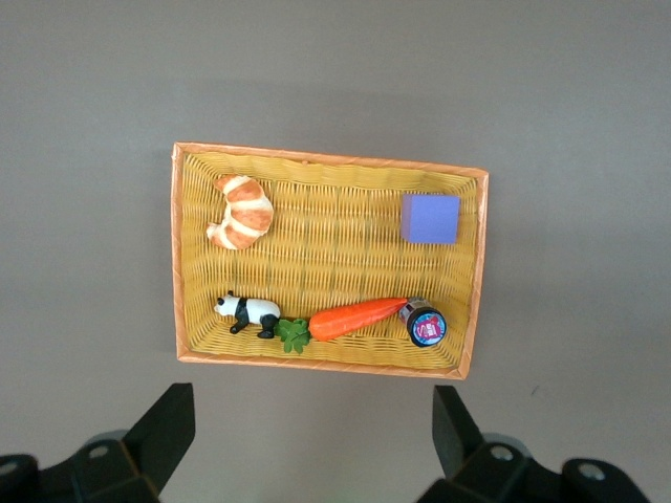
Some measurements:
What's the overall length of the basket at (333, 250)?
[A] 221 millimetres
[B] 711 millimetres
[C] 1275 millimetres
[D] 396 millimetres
D
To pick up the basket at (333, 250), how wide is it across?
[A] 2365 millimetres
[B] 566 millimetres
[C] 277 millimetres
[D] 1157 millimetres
C
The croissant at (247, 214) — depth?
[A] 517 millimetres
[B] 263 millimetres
A
